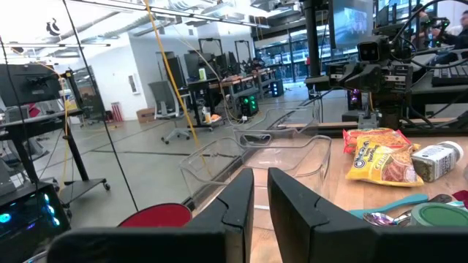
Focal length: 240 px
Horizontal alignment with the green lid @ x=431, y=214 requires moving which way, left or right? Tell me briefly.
To grasp the green lid @ x=431, y=214, the jaws have to slide right.
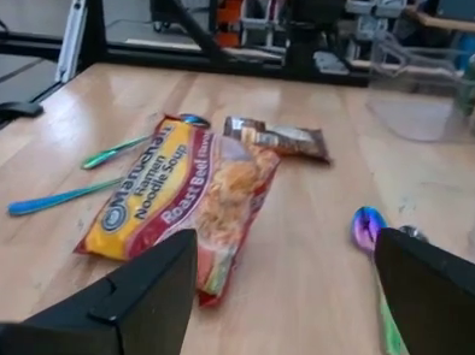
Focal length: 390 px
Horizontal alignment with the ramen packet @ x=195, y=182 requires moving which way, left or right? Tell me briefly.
To grasp the ramen packet @ x=195, y=182, the jaws have to slide left.
